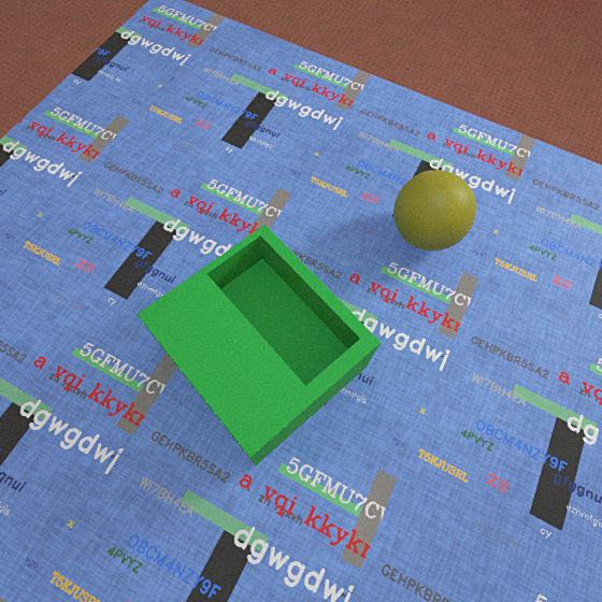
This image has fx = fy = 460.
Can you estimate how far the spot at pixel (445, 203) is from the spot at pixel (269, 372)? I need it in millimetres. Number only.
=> 188
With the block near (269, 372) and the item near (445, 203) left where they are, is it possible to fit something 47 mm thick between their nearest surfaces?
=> Yes
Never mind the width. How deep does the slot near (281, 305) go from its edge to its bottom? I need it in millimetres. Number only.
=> 35
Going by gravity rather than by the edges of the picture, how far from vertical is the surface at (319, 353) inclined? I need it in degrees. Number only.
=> 90
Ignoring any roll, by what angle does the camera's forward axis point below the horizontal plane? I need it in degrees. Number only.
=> 66
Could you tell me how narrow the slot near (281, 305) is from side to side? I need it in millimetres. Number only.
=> 49
